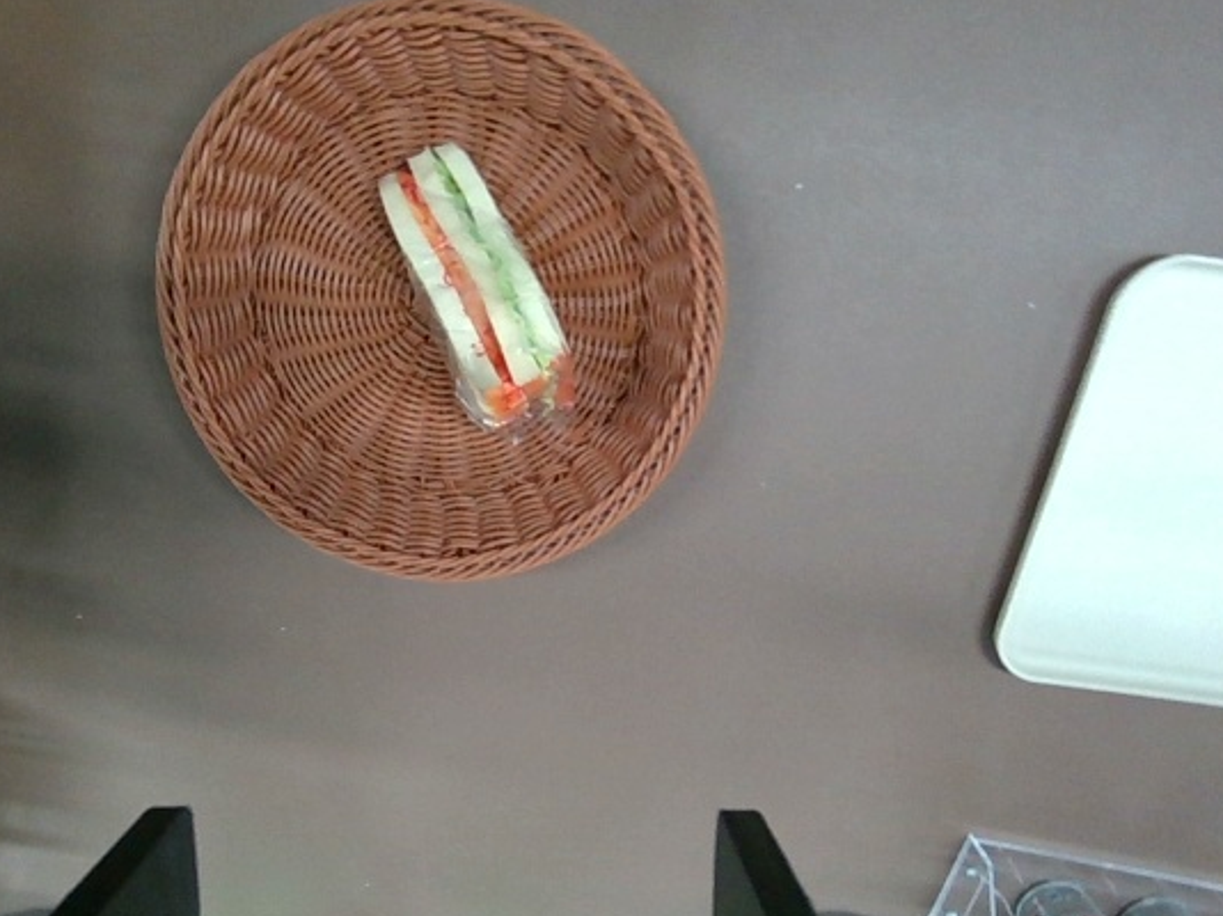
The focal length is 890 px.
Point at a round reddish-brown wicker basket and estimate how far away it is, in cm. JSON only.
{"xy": [282, 447], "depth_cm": 51.1}
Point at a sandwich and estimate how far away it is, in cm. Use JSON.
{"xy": [477, 285], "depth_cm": 41.0}
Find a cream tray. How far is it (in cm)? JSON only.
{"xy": [1164, 504], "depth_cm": 53.7}
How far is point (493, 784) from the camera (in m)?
0.624
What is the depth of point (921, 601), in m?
0.566
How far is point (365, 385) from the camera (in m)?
0.513
